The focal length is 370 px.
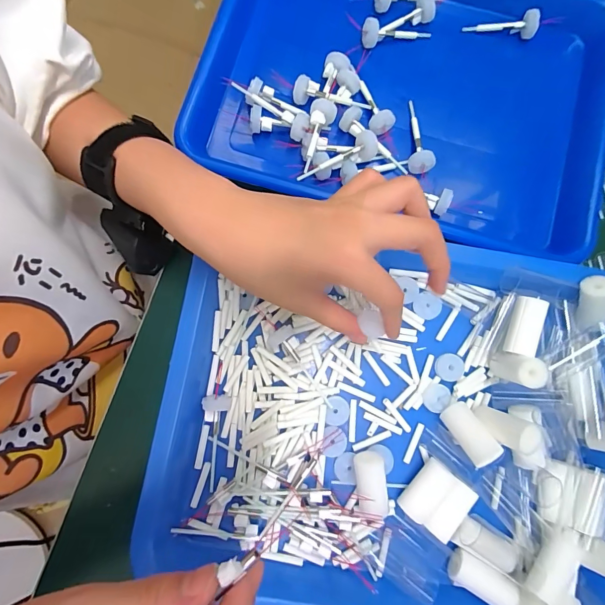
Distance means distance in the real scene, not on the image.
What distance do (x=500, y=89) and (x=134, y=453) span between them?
46.2 centimetres

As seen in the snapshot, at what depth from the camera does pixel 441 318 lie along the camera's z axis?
28.5 centimetres

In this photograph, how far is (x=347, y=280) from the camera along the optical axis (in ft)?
0.635

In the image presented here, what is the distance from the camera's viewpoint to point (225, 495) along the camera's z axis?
25.5cm

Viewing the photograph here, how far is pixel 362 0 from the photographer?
322 mm

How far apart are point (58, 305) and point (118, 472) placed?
127 mm

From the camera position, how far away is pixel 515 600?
0.236 m

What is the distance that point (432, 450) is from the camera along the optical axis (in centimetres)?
26.6

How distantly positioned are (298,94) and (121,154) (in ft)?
0.502

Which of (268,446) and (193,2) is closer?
(268,446)

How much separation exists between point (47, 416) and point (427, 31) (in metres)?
0.461

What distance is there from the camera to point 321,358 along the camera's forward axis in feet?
0.910

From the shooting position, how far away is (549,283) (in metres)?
0.266

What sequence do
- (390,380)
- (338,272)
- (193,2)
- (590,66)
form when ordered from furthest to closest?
(193,2), (590,66), (390,380), (338,272)

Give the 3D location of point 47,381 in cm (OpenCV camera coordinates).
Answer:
(-18.3, 5.7, 26.3)

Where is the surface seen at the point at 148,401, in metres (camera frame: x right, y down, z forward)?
(-0.122, 0.079, 0.290)

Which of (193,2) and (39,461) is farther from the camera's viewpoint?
(193,2)

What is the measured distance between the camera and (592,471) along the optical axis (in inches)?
10.09

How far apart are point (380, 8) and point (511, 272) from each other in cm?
26.1

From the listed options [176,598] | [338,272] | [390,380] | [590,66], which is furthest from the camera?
[590,66]

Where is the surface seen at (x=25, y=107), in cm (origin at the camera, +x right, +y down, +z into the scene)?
(-17.9, -12.6, 23.6)

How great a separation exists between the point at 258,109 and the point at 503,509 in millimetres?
348

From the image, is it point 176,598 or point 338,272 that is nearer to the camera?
point 176,598
